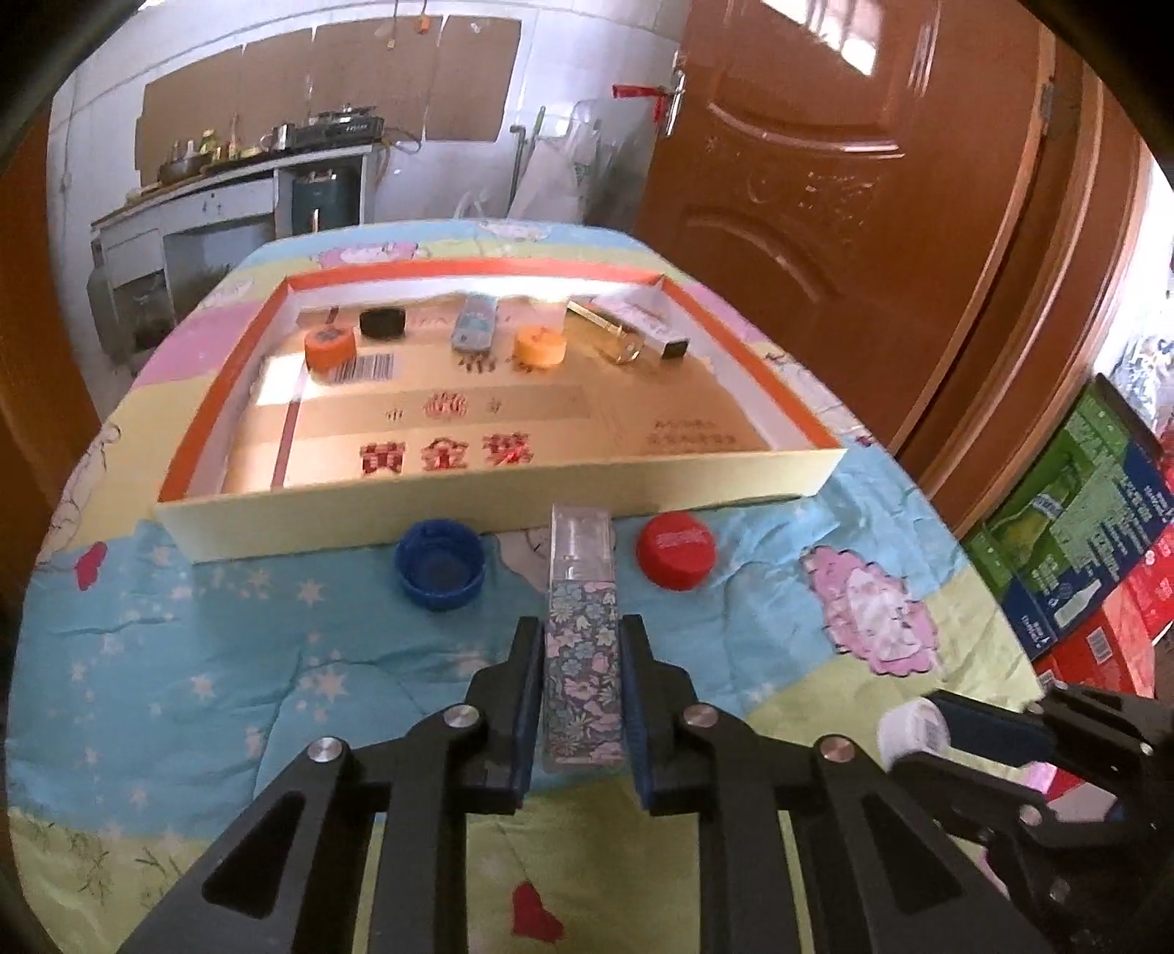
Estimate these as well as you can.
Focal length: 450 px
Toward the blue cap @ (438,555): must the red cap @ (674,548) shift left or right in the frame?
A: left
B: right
A
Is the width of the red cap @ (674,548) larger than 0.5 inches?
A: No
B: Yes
B
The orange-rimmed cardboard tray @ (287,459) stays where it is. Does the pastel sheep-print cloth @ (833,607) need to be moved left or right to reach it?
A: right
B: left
B
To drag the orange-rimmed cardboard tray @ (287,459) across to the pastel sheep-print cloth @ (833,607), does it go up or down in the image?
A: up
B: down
B
